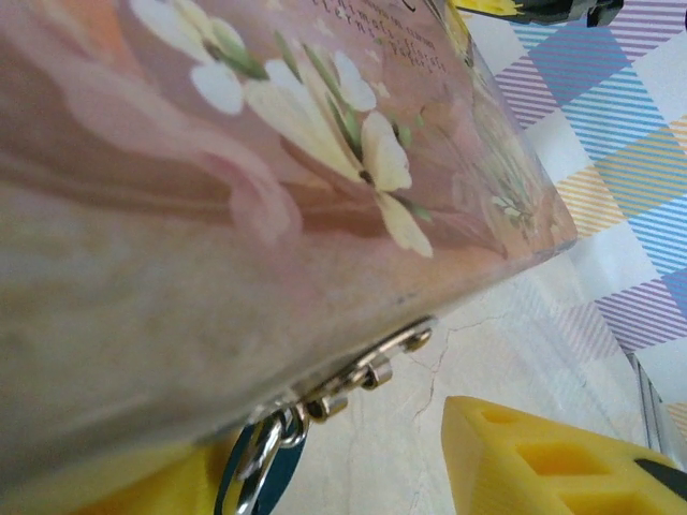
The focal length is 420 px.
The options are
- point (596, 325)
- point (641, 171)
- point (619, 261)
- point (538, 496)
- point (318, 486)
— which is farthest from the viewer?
point (619, 261)

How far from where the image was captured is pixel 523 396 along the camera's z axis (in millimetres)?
261

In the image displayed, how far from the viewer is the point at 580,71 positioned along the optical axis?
547 millimetres

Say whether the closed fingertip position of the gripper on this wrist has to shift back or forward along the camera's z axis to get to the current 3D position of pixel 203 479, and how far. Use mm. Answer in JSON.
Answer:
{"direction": "back", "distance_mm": 23}

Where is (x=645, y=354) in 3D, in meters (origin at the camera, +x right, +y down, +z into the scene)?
(0.435, 0.135, 0.588)

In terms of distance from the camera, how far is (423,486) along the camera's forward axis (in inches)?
6.27

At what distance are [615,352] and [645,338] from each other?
0.12 metres

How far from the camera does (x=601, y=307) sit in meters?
0.60

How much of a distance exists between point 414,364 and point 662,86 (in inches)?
21.48

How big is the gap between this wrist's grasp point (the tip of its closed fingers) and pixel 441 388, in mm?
118

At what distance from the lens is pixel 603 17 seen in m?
0.18

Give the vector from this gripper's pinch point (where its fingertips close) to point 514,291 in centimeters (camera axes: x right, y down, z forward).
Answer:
(14.1, -0.9, 24.4)

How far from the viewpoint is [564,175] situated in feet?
1.92

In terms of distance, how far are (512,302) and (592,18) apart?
0.635ft

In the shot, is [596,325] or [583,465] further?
[596,325]

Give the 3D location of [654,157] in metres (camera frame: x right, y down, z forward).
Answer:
(0.402, -0.129, 0.529)

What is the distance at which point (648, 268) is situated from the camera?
56.1 cm

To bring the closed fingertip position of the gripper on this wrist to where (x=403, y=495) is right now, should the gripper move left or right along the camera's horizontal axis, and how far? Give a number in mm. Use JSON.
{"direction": "right", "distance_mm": 23}

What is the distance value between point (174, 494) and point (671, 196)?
2.166 feet

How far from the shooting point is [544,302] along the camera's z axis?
383 mm

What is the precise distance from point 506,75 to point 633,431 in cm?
47.0

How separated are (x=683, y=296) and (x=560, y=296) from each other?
0.25 m

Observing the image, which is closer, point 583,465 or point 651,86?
point 583,465

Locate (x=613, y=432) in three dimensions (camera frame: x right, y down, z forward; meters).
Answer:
(0.241, 0.152, 0.363)

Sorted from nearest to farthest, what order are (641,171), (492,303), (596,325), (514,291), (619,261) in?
(492,303) → (514,291) → (596,325) → (641,171) → (619,261)

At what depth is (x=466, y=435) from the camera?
0.08 meters

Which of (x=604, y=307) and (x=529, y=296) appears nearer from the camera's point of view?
(x=529, y=296)
